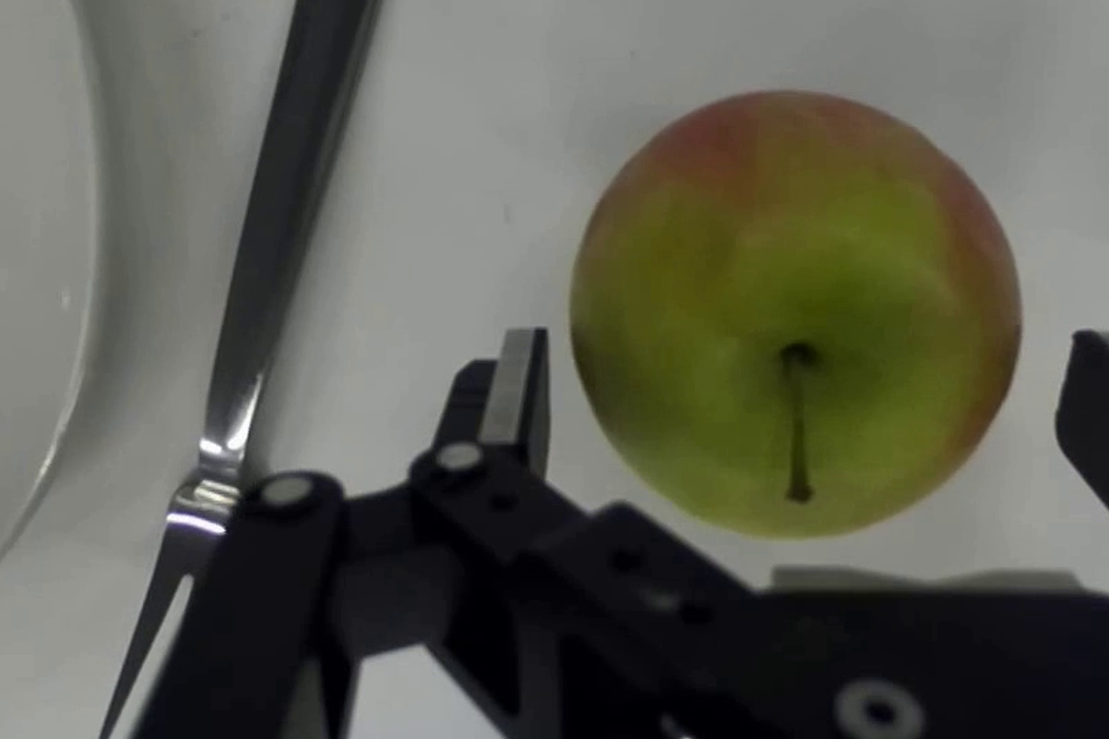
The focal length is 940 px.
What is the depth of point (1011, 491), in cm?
19.4
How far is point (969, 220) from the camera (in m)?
0.13
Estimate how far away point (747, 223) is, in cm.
12.6
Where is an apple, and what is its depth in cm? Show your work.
Position in the image: (797, 291)
Endpoints: (633, 155), (951, 473)
Span in pixels = sqrt((951 - 633)^2 + (473 - 155)^2) = 450 px
Physical span: about 6.4 cm
Distance = focal length * physical span / span in pixels = 940 * 6.4 / 450 = 13.4 cm
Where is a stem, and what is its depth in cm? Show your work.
Position in the image: (797, 355)
Endpoints: (798, 343), (798, 502)
Span in pixels = 502 - 343 = 159 px
Physical span: about 2.2 cm
Distance = focal length * physical span / span in pixels = 940 * 2.2 / 159 = 13.0 cm
